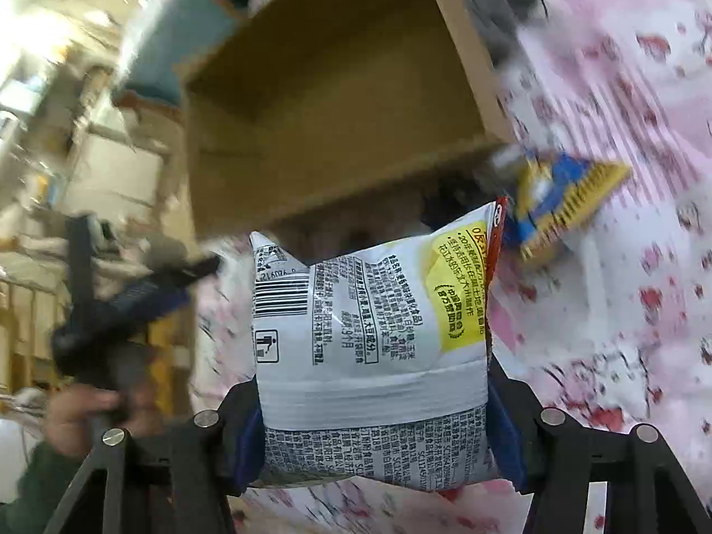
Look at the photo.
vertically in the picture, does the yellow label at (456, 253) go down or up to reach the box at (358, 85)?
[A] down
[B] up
B

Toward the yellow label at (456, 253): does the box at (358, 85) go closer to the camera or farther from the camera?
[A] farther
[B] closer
B

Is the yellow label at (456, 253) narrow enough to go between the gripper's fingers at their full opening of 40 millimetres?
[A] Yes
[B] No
A

